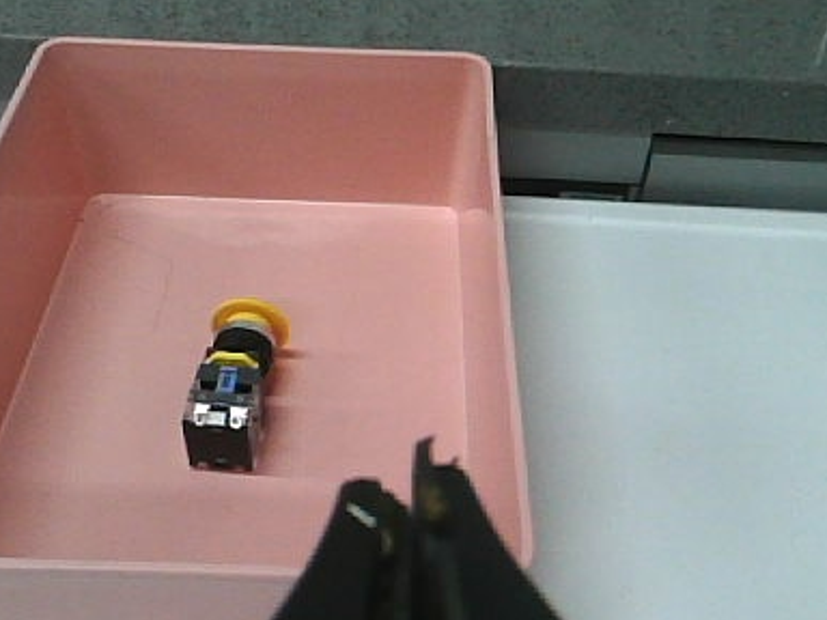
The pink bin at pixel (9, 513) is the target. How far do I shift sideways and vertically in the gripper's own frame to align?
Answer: Move the gripper 6.7 in left and 7.5 in down.
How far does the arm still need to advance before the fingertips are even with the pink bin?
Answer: The pink bin: 11.7 in.
